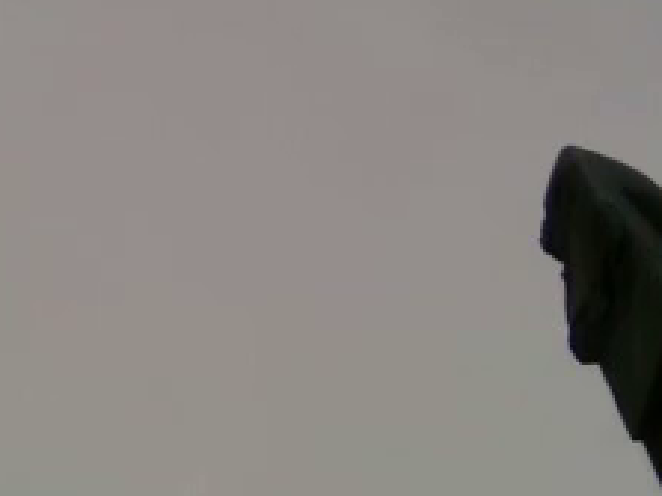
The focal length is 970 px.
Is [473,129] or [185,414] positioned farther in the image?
[473,129]

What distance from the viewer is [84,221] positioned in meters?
0.41

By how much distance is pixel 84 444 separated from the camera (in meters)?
0.34

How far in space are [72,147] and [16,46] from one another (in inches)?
3.42

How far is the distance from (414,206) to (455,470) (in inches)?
5.32

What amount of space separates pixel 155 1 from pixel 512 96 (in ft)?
0.66

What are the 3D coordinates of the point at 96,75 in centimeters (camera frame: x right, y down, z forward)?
(-12.1, -8.9, 48.4)

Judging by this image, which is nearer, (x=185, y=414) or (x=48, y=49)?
(x=185, y=414)

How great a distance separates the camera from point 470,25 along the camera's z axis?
57.8 centimetres

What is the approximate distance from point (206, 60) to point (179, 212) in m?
0.12

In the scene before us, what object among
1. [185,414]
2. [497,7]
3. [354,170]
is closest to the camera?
[185,414]

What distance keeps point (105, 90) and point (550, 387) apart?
248 millimetres

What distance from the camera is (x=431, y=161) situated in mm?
484

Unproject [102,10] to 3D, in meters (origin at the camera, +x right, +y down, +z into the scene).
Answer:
(-0.128, -0.134, 0.526)

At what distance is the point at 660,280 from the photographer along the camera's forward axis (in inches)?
4.05

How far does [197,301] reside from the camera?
0.40m

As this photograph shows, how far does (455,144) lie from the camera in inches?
19.62

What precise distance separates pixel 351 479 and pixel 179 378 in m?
0.07

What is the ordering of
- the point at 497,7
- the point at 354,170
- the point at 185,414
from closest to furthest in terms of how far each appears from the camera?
the point at 185,414 → the point at 354,170 → the point at 497,7

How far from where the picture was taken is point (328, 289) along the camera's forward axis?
414mm

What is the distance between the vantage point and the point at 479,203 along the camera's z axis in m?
0.47

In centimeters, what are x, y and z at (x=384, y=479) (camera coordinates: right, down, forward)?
(1.7, 8.2, 35.8)
